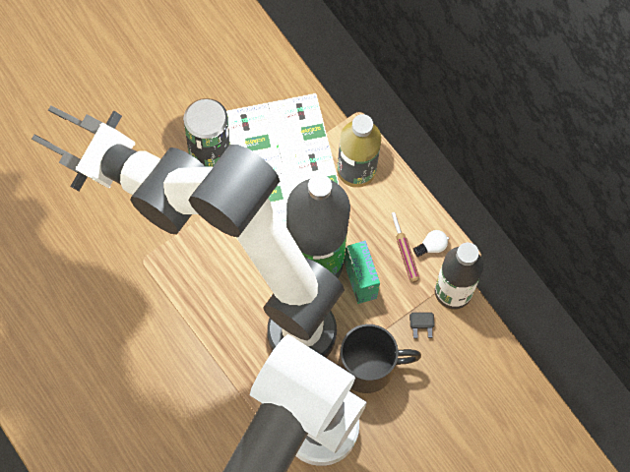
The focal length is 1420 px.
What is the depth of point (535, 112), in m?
2.50
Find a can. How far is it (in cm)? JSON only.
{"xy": [207, 131], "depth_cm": 210.2}
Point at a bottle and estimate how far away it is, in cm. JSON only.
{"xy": [358, 151], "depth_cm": 208.9}
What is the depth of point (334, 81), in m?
3.09
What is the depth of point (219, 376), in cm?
209.9
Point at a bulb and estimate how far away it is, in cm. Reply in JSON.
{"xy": [432, 243], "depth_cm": 214.5}
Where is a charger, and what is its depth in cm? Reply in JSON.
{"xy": [421, 323], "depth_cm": 212.1}
